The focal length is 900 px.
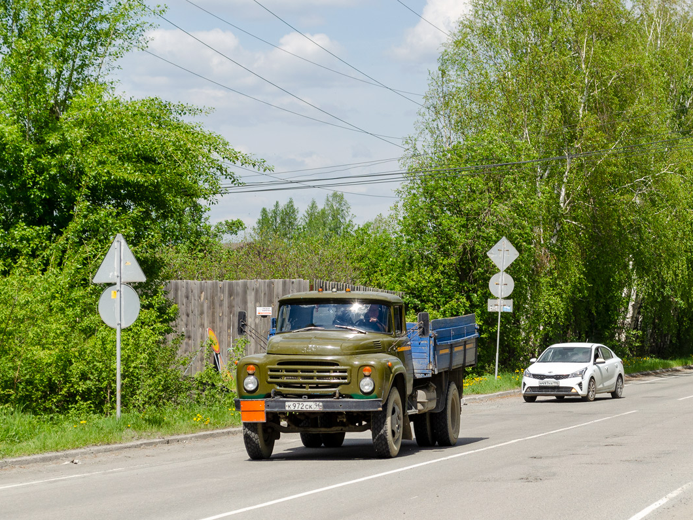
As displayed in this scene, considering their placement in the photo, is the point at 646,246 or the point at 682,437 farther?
the point at 646,246

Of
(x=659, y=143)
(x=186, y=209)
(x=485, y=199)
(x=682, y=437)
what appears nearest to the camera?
(x=682, y=437)

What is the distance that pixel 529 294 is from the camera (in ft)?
102

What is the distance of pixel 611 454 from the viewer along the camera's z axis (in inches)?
516

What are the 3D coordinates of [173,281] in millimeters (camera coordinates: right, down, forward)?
(-4365, 552, 22591)

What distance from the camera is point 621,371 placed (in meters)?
27.0

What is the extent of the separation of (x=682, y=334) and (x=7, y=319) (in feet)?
149

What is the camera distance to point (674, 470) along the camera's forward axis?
37.2 feet

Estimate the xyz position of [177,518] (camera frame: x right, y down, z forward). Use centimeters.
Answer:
(-152, 233, 810)

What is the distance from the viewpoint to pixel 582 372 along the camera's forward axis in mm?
24933

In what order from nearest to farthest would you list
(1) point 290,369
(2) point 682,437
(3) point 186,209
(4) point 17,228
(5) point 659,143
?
(1) point 290,369
(2) point 682,437
(4) point 17,228
(3) point 186,209
(5) point 659,143

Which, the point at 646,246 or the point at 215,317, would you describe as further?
the point at 646,246

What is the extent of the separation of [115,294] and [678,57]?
120 feet

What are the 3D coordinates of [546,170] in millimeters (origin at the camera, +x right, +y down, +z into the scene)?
(7552, -3380, 34185)

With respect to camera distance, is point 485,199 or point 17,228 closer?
point 17,228

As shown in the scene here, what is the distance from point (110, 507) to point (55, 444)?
4898 millimetres

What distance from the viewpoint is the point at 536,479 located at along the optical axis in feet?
34.8

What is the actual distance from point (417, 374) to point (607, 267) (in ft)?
78.7

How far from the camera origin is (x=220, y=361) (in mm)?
21752

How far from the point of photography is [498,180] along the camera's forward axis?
2947 cm

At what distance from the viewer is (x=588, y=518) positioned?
8.11 meters

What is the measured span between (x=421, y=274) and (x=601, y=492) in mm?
19314

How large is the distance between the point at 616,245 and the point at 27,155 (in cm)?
2448
